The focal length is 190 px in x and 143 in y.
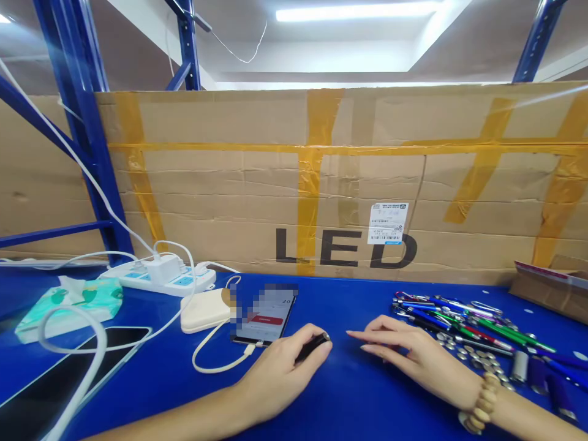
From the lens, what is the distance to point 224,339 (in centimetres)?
28.5

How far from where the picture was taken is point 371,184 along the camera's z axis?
0.399 m

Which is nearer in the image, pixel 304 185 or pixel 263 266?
pixel 304 185

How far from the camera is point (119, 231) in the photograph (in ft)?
1.579

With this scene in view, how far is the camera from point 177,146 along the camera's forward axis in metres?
0.419

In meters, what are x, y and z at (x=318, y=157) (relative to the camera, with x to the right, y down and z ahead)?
(0.051, -0.170, 0.398)

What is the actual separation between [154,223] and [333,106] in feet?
1.747

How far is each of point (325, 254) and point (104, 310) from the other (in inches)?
16.92

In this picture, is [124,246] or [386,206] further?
[124,246]

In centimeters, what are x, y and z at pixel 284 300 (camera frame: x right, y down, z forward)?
(-1.8, 20.6, 37.5)

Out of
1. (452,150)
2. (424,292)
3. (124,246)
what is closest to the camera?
(452,150)

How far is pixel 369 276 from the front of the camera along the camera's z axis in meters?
0.477

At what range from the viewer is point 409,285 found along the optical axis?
1.472 feet

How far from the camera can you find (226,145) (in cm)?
40.9

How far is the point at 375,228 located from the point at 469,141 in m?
0.286

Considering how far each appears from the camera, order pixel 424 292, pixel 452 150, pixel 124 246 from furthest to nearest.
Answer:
1. pixel 124 246
2. pixel 424 292
3. pixel 452 150

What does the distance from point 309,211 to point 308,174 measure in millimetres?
105

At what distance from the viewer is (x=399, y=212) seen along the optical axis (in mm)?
416

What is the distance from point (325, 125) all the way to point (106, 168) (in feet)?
1.579

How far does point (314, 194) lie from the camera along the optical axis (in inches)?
16.53

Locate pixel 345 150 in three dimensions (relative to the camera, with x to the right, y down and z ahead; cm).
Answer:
(10.6, -18.8, 39.1)

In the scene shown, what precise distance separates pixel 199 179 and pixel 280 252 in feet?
0.954
